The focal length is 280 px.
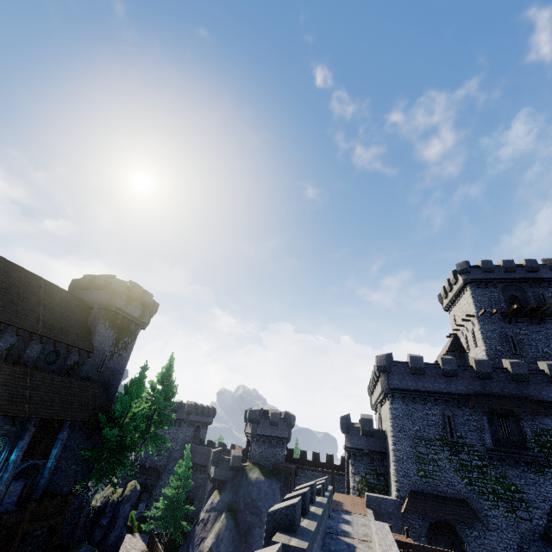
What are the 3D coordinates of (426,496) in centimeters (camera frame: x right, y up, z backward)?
(1323, -1937, -2427)

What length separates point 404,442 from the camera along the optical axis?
87.4 feet

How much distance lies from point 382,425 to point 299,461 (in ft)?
49.0

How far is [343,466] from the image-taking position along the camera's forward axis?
130 feet

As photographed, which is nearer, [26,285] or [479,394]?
[26,285]

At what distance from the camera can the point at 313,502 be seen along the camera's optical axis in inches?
632

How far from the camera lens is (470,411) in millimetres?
26641

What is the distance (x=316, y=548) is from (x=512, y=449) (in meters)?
23.4

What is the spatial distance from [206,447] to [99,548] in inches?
1042

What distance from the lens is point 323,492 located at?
2161cm

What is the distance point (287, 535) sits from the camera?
10.6m

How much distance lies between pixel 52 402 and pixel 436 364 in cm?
3566

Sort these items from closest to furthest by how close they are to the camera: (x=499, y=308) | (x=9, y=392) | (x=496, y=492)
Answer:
(x=9, y=392)
(x=496, y=492)
(x=499, y=308)

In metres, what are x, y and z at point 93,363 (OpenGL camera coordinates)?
(-19.26, -9.24, -29.14)

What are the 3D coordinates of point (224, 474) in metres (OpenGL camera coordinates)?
(-6.98, -27.03, -37.53)

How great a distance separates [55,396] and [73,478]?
7.56 m

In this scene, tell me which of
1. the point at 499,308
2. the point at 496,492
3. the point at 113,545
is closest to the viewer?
the point at 496,492

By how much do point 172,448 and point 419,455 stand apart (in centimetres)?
4179

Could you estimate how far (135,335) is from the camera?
1374 inches

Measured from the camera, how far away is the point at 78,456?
24.2 metres

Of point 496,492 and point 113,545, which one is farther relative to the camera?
point 113,545

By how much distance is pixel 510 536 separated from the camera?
22078mm
